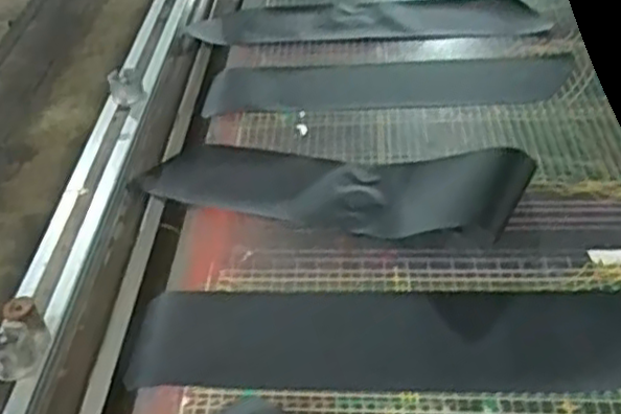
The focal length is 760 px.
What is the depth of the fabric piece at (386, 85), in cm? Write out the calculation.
Edges: (208, 92), (571, 74)
Physical size: about 41.1 cm
Apparent size = sqrt((571 - 208)^2 + (92 - 74)^2) = 363 px
Depth = focal length * physical size / apparent size = 760 * 41.1 / 363 = 86.0 cm
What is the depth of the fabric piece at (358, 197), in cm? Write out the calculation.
Edges: (131, 185), (524, 190)
Physical size: about 37.9 cm
Apparent size = sqrt((524 - 131)^2 + (190 - 185)^2) = 393 px
Depth = focal length * physical size / apparent size = 760 * 37.9 / 393 = 73.3 cm
